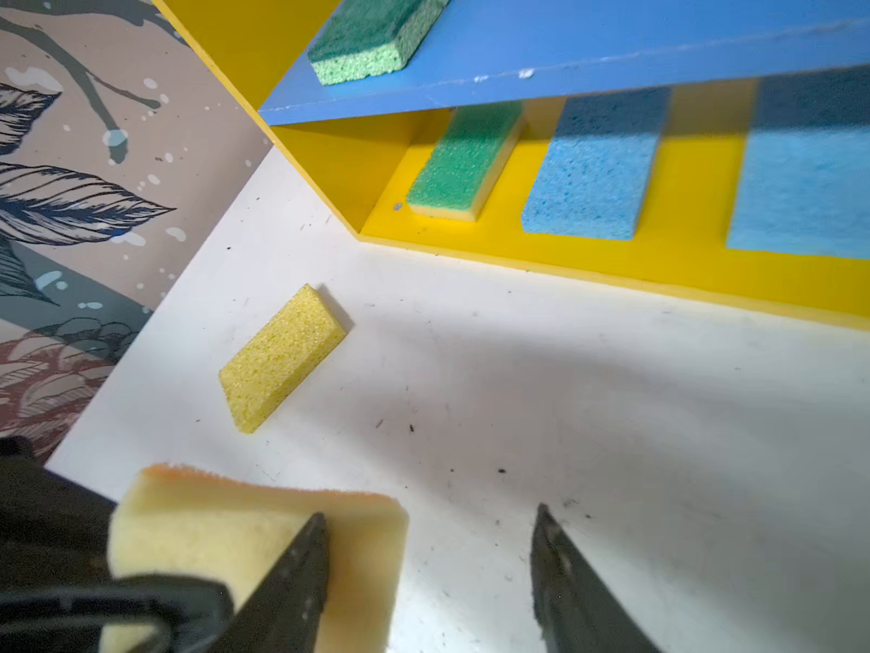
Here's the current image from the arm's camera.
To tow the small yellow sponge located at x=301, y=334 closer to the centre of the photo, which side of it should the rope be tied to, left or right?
Right

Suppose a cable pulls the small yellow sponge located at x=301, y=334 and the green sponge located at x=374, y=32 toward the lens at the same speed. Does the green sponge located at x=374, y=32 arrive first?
Yes

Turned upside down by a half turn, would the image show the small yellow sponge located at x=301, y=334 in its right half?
Yes

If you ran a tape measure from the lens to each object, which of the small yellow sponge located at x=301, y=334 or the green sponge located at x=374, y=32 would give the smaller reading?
The green sponge

